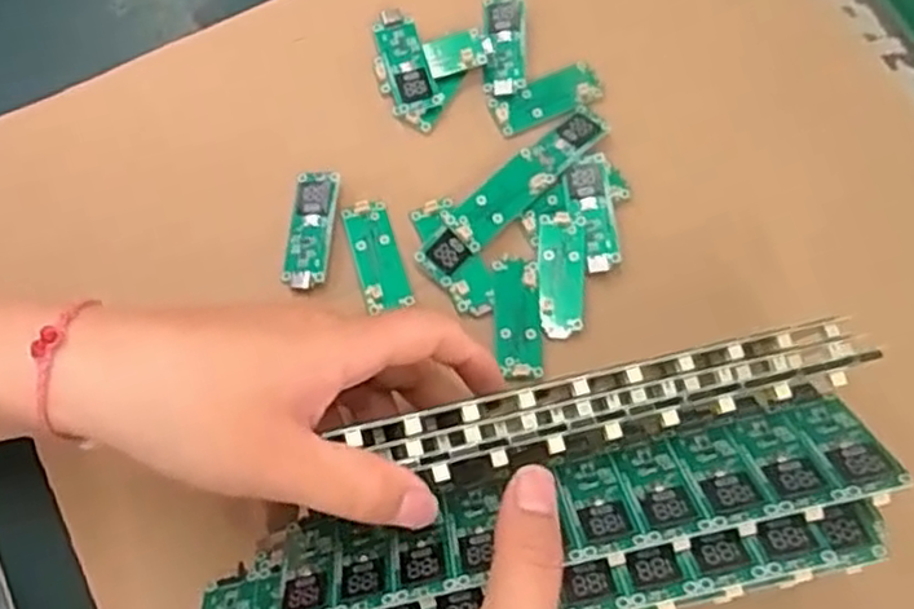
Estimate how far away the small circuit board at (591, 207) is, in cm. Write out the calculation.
Edges: (585, 155), (616, 268)
Actual span ≈ 4.8 cm
Span in the image = sqrt((616 - 585)^2 + (268 - 155)^2) = 117 px
Focal length ≈ 870 px
Distance = focal length * actual span / span in the image = 870 * 4.8 / 117 = 35.7 cm
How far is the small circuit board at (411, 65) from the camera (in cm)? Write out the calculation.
Edges: (384, 11), (423, 116)
Actual span ≈ 4.9 cm
Span in the image = sqrt((423 - 384)^2 + (116 - 11)^2) = 112 px
Distance = focal length * actual span / span in the image = 870 * 4.9 / 112 = 38.1 cm
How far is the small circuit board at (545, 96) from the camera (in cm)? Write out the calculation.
Edges: (496, 121), (597, 76)
Actual span ≈ 4.9 cm
Span in the image = sqrt((597 - 496)^2 + (121 - 76)^2) = 111 px
Distance = focal length * actual span / span in the image = 870 * 4.9 / 111 = 38.4 cm
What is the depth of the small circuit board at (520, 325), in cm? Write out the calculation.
Edges: (515, 257), (519, 379)
Actual span ≈ 4.9 cm
Span in the image = sqrt((519 - 515)^2 + (379 - 257)^2) = 122 px
Distance = focal length * actual span / span in the image = 870 * 4.9 / 122 = 34.9 cm
